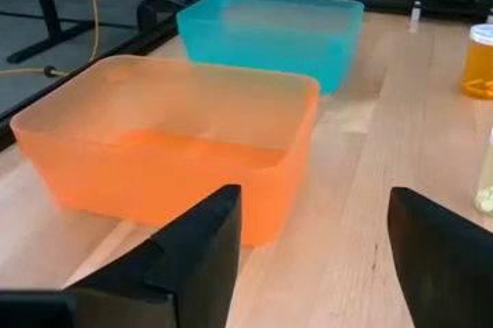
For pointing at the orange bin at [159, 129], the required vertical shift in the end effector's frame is down.
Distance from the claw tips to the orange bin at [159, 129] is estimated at 300 mm.
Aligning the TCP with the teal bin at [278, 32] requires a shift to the left.
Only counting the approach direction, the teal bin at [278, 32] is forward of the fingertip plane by 342 mm.
